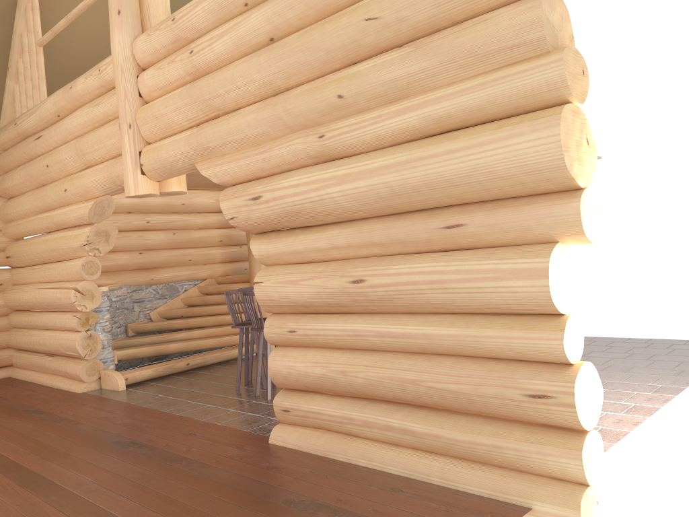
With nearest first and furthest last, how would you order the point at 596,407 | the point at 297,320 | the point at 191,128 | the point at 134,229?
the point at 596,407, the point at 297,320, the point at 191,128, the point at 134,229

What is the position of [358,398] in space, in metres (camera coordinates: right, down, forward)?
(0.12, 1.17, 4.98)

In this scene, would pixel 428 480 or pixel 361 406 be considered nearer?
pixel 428 480

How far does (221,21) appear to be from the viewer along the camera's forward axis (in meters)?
6.01

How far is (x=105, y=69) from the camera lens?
25.0 feet

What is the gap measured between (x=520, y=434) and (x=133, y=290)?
8.44 meters

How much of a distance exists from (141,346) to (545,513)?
25.2 feet

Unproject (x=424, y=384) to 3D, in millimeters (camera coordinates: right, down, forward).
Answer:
(572, 905, 4282)

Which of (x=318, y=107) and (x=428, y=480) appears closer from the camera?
(x=428, y=480)

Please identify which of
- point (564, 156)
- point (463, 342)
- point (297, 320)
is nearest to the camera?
point (564, 156)

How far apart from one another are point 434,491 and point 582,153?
243 cm

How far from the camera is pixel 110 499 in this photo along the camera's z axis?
4.47 m

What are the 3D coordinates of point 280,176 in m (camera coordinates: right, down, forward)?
(-0.58, -0.73, 5.36)

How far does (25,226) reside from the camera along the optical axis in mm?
10039

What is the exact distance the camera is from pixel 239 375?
7.92 metres

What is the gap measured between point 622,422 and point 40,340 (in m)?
8.61

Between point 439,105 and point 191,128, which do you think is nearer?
point 439,105

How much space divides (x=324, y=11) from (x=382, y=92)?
3.58 feet

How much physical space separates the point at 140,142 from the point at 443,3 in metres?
4.37

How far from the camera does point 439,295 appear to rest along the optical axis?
13.7ft

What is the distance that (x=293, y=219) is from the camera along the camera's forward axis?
5270 mm

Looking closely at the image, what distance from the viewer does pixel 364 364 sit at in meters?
4.72

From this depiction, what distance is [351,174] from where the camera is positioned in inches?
183
